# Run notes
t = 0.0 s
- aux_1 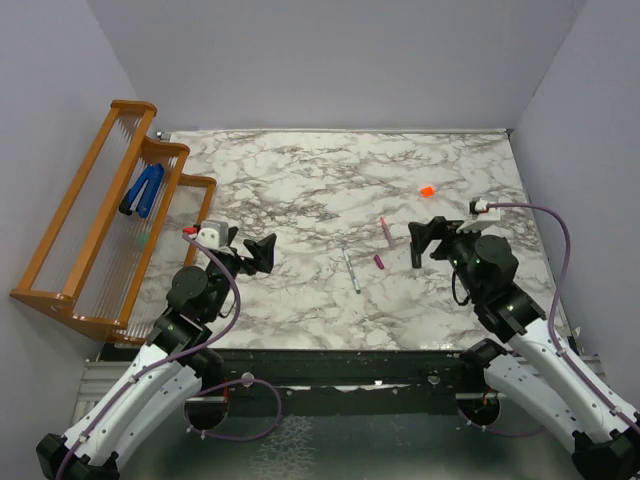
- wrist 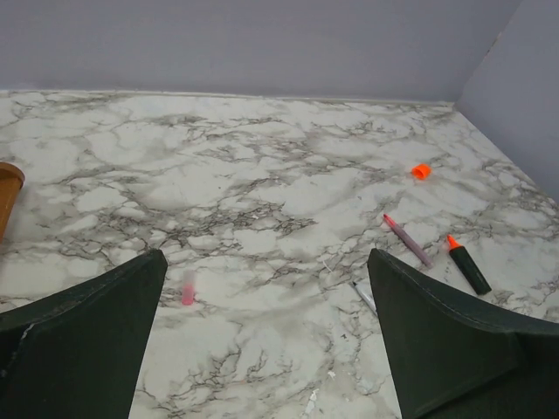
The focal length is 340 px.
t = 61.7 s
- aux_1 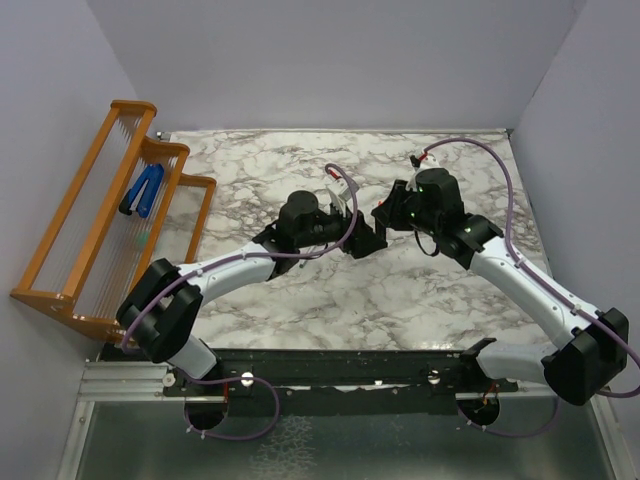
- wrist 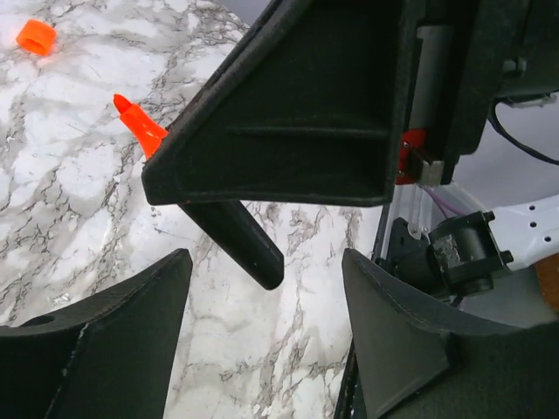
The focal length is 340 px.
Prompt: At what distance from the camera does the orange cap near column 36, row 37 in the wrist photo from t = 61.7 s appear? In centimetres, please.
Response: 34.0 cm

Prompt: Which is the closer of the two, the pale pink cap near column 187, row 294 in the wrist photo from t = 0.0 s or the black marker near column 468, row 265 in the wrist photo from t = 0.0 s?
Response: the pale pink cap

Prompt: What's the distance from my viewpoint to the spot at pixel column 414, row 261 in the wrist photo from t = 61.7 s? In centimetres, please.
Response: 44.8 cm

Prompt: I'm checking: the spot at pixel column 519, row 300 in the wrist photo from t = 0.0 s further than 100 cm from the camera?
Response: no

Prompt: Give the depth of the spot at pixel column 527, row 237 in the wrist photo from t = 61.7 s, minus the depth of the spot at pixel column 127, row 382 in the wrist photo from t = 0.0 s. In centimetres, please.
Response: 23.3 cm

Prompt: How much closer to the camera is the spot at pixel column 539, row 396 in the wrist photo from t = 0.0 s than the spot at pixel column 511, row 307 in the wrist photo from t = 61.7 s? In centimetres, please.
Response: 54.7 cm

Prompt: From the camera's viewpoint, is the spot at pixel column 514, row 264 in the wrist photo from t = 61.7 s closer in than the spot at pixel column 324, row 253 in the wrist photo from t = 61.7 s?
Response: yes

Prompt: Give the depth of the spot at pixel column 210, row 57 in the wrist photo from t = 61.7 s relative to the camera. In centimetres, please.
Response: 48.3 cm

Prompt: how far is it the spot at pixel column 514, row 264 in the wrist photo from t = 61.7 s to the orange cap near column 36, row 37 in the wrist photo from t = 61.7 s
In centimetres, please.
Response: 53.8 cm

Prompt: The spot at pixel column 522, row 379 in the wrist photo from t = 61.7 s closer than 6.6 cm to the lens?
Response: yes

